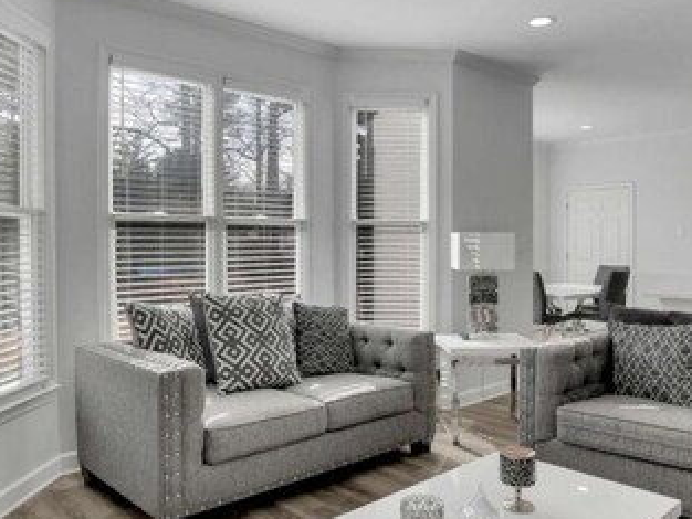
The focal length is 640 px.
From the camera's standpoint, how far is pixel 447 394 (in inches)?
188

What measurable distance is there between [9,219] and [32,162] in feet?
1.08

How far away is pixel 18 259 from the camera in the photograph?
10.6ft

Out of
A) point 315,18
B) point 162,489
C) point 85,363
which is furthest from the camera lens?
point 315,18

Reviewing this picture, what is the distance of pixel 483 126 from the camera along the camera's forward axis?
4.91m

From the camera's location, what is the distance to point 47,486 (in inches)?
130

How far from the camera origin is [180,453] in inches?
106

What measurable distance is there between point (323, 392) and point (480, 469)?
3.78 feet

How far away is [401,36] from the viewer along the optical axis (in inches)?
172

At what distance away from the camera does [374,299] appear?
480cm

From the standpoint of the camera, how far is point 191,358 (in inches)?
132

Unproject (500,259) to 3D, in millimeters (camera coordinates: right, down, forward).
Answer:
(1066, 1, 4386)

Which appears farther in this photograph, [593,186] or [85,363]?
[593,186]

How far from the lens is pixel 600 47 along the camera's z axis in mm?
4567

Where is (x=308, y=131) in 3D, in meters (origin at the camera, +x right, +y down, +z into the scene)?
(-0.26, -0.90, 4.52)

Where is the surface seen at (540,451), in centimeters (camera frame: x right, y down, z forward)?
(96, 95, 313)

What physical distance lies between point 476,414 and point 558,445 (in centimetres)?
156

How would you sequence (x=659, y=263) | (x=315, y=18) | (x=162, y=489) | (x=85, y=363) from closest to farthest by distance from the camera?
(x=162, y=489) → (x=85, y=363) → (x=315, y=18) → (x=659, y=263)

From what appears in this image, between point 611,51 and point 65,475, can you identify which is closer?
point 65,475

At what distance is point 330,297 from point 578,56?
2594 millimetres

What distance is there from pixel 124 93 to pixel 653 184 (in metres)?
6.70

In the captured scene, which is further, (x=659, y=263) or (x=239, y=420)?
(x=659, y=263)

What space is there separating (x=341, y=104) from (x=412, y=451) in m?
2.49
